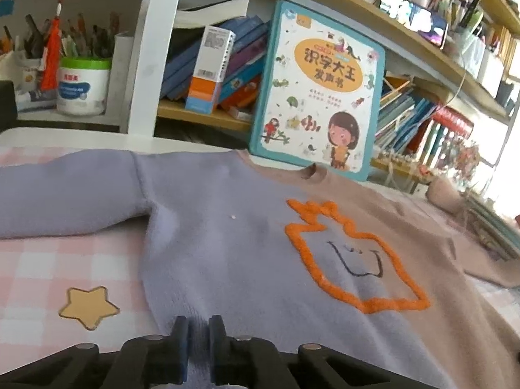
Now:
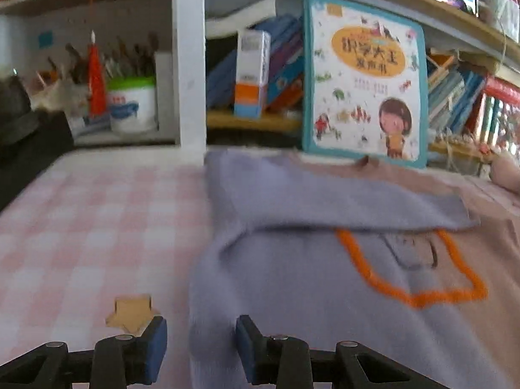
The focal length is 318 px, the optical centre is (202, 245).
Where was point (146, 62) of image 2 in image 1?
[102, 44]
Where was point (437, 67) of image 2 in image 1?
[391, 89]
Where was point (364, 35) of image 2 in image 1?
[328, 49]
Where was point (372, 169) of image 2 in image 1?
[319, 177]
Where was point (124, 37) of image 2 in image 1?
[84, 16]
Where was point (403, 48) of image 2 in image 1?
[362, 67]
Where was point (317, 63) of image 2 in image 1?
[277, 69]
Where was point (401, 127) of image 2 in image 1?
[348, 140]
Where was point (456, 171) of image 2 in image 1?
[394, 187]
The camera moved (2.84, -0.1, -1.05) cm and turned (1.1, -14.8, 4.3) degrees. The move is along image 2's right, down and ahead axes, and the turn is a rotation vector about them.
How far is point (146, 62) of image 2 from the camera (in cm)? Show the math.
Same point in image 1: (102, 44)
Lens distortion: too large to triangulate
Depth ≈ 57.4 cm
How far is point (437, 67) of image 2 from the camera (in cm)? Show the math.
Same point in image 1: (391, 89)
Lens distortion: too large to triangulate
Depth ≈ 41.8 cm
